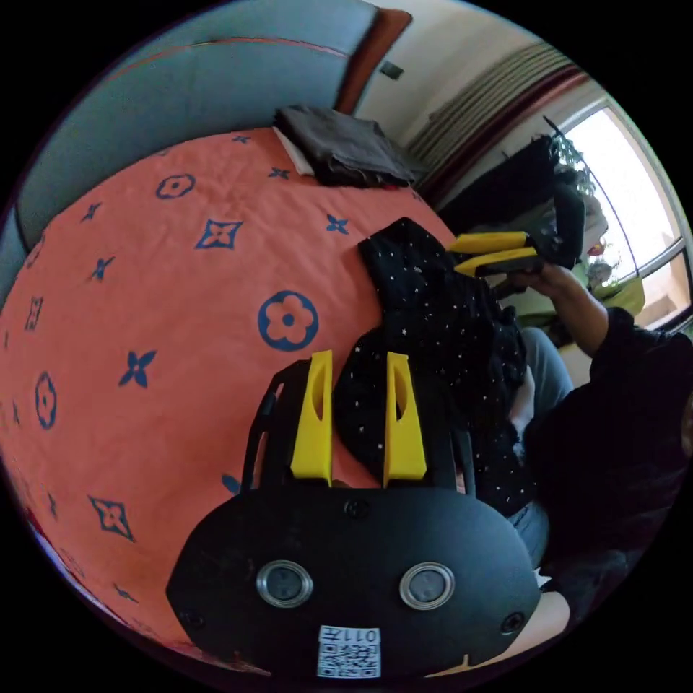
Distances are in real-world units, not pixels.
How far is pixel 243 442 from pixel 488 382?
1.282 feet

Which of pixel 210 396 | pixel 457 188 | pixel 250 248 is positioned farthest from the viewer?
pixel 457 188

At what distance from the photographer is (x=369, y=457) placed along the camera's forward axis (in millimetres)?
231

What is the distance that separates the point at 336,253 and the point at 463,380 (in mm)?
320

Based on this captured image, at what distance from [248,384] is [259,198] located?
33.8cm

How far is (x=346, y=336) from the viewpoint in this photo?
11.31 inches

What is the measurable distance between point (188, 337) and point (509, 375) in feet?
1.916

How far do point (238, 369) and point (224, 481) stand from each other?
0.129 meters

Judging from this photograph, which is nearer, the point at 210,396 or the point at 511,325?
the point at 210,396

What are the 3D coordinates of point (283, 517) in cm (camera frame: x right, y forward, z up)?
(-1.9, 4.3, -4.6)

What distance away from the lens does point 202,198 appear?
24.3 centimetres

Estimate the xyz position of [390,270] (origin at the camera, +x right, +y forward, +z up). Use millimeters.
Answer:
(70, 338, 144)

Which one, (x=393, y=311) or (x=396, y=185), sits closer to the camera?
(x=393, y=311)

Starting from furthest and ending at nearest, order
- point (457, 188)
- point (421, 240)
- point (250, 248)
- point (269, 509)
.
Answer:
point (457, 188)
point (421, 240)
point (250, 248)
point (269, 509)

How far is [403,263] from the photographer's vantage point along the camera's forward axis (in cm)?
35.9

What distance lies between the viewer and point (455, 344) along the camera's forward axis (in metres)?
0.342

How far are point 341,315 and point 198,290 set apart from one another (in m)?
0.205

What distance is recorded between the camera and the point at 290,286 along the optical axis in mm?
273

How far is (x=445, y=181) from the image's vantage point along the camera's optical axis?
1157mm

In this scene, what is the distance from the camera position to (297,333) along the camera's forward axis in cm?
25.8

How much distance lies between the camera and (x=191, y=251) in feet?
0.720

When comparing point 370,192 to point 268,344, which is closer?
point 268,344

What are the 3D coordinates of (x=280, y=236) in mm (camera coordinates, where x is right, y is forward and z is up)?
(-116, 289, 188)
